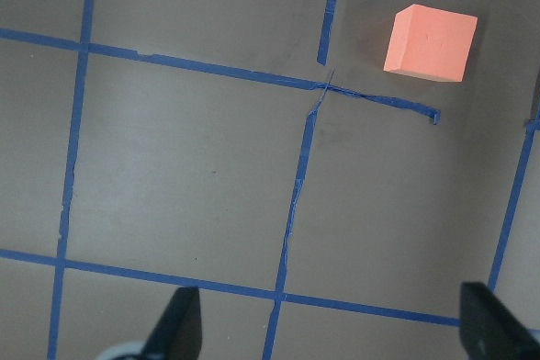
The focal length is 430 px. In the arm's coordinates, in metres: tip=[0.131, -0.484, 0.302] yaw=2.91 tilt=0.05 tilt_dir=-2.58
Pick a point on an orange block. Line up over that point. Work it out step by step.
Orange block: at (430, 44)
Going straight down, the gripper lands at: (300, 174)
Gap right in the picture ≈ 0.118 m
Gap up in the picture ≈ 0.126 m
Picture right, in the arm's axes = (cos(yaw), sin(yaw)) = (cos(2.91), sin(2.91)) = (-0.973, 0.230)
Picture up, in the arm's axes = (-sin(yaw), cos(yaw)) = (-0.230, -0.973)
Move = gap right × picture right + gap up × picture up = 0.118 × (-0.973, 0.230) + 0.126 × (-0.230, -0.973) = (-0.144, -0.095) m
Target = tip + move = (0.131, -0.484) + (-0.144, -0.095) = (-0.013, -0.579) m
Length of the move = √((-0.144)² + (-0.095)²) = 0.173 m
Lined up already (within 0.02 m)? 0.173 ≥ 0.02, so no
